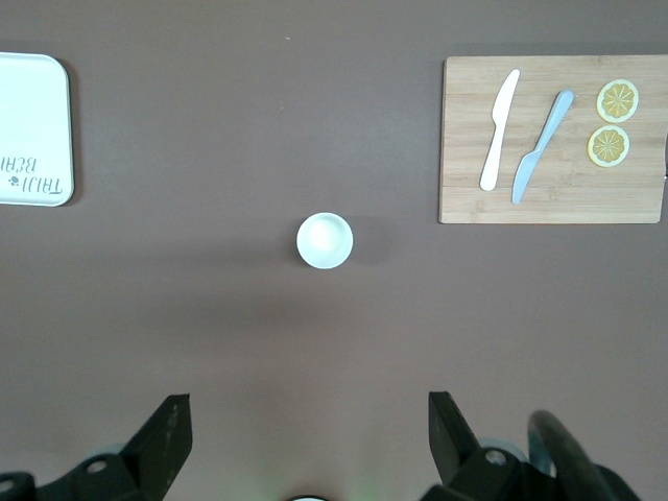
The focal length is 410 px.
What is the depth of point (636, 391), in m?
0.662
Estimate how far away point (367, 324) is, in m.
0.652
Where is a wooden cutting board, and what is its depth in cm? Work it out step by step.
Pixel: (569, 190)
Endpoints: (553, 56), (553, 222)
Apparent size = 222 - 56 = 166 px
Actual size ≈ 23.9 cm
Depth = focal length × actual size / apparent size = 410 × 23.9 / 166 = 59.0 cm
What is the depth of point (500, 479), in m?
0.097
